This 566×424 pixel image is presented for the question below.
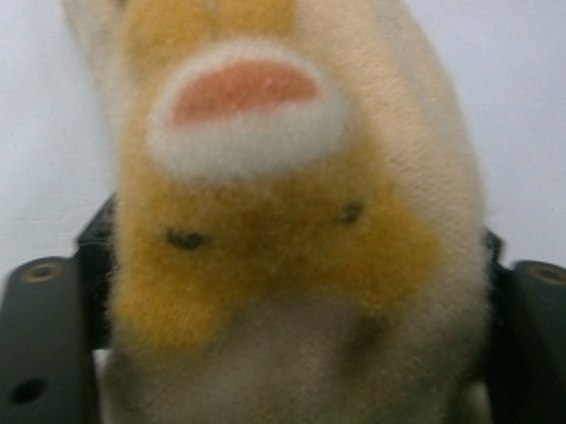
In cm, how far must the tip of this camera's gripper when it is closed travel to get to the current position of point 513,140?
7.8

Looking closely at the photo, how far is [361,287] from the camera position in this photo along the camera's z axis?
0.234 feet

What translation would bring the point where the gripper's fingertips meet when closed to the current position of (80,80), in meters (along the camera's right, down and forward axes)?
(-0.063, -0.043, 0.003)

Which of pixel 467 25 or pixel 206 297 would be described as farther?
pixel 467 25

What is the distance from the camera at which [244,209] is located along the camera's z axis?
0.065 m

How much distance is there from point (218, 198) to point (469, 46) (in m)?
0.114

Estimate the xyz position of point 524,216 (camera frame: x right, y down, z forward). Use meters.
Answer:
(0.072, 0.001, 0.122)

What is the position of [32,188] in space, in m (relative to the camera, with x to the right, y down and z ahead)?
(-0.073, -0.007, 0.105)

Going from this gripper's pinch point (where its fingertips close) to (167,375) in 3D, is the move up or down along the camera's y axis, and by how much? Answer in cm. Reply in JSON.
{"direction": "down", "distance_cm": 2.7}

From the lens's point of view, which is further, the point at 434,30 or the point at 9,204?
the point at 434,30

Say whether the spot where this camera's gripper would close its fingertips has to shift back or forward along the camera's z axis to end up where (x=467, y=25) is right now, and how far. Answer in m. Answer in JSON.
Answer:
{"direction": "forward", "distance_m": 0.023}

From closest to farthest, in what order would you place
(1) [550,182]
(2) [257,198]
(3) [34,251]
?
(2) [257,198]
(3) [34,251]
(1) [550,182]

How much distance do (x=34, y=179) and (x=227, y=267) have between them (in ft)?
0.251

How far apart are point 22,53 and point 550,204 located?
0.562 ft

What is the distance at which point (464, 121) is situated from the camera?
0.126m

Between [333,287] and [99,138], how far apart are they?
8.4 centimetres

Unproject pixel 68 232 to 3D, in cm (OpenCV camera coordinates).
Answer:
(-6.1, 0.6, 10.4)

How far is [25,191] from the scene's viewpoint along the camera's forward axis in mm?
105

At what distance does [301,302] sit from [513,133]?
0.325 feet

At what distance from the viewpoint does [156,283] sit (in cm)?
6.6

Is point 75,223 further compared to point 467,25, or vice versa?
point 467,25

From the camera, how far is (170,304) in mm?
66

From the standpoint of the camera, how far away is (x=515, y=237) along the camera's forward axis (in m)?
0.120

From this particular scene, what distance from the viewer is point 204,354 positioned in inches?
2.64

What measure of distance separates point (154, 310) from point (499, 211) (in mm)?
105

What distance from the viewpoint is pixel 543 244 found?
12.0cm

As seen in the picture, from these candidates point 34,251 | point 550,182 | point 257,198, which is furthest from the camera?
point 550,182
